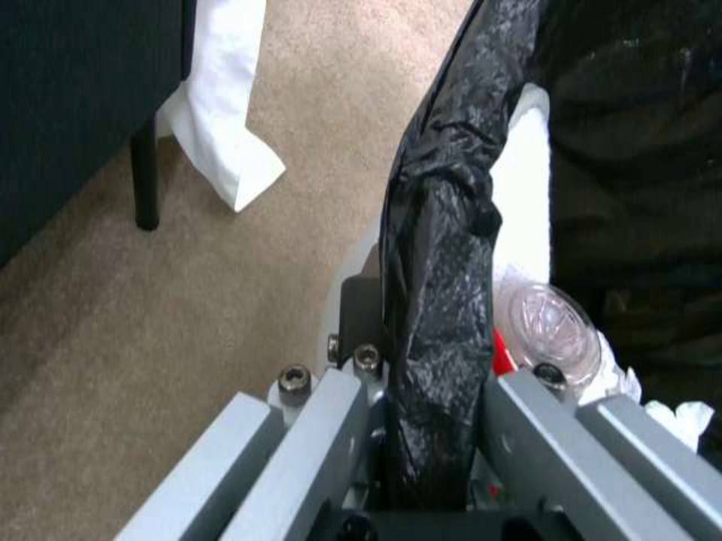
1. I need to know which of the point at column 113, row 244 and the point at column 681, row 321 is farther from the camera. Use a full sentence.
In terms of distance to the camera, between the point at column 113, row 244 and the point at column 681, row 321 the larger belongs to the point at column 113, row 244.
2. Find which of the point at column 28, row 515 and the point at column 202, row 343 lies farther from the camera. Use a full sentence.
Checking the point at column 28, row 515 against the point at column 202, row 343, the farther from the camera turns out to be the point at column 202, row 343.
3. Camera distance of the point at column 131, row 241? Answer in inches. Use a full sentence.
The depth of the point at column 131, row 241 is 17.4 inches.
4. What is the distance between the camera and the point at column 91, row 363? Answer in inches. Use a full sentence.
The range from the camera to the point at column 91, row 363 is 15.3 inches.
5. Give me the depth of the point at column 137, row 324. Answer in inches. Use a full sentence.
The camera is separated from the point at column 137, row 324 by 16.5 inches.
